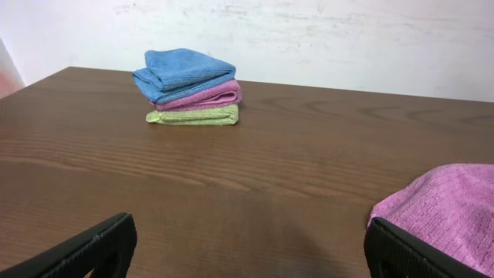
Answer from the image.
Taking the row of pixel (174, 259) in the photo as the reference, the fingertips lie above it.
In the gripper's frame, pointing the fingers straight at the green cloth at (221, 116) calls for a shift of 1.8 inches left and 3.2 inches down.
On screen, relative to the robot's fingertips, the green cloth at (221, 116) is higher.
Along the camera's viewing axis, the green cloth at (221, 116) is 17.0 inches out.
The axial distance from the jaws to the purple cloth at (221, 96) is 14.5 inches.
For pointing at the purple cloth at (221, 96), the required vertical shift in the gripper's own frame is down.
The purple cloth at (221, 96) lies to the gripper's left.
